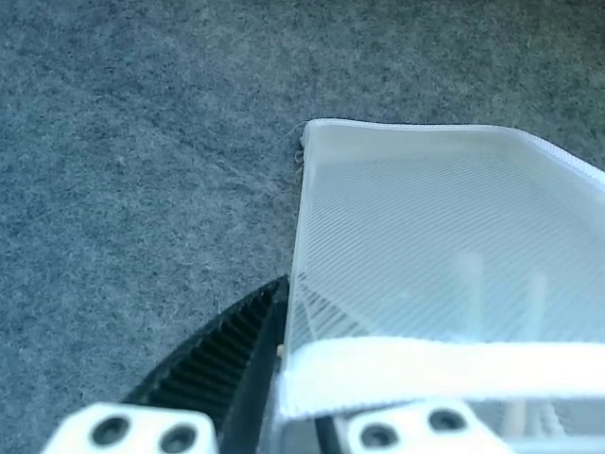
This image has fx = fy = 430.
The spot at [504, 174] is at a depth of 25.8 centimetres.
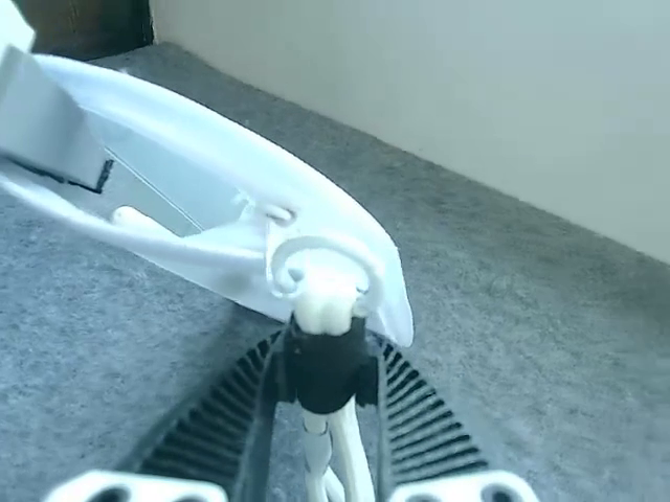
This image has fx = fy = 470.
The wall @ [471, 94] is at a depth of 45.4 centimetres.
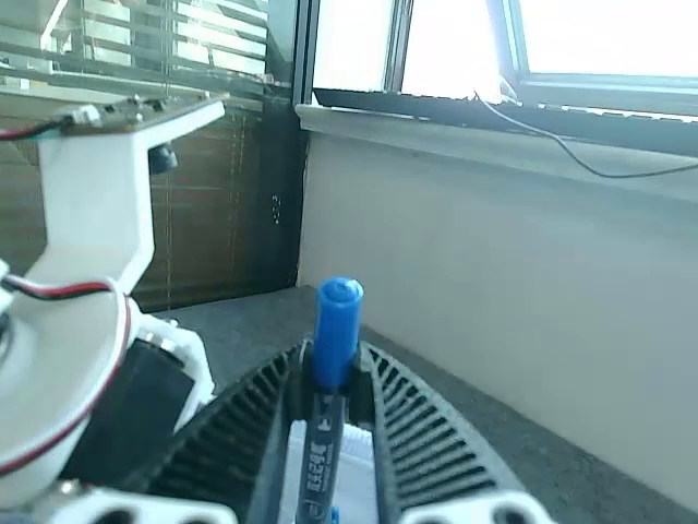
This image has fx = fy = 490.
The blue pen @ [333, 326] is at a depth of 11.6 centimetres.
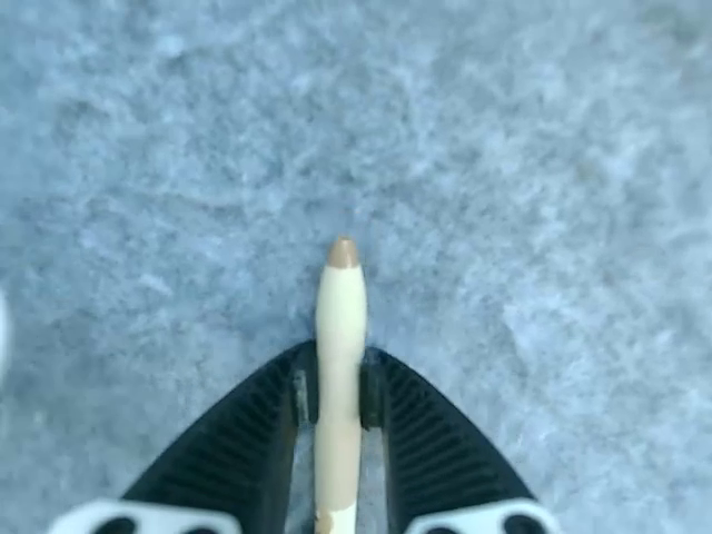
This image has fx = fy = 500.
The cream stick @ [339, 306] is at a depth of 11.9 centimetres.
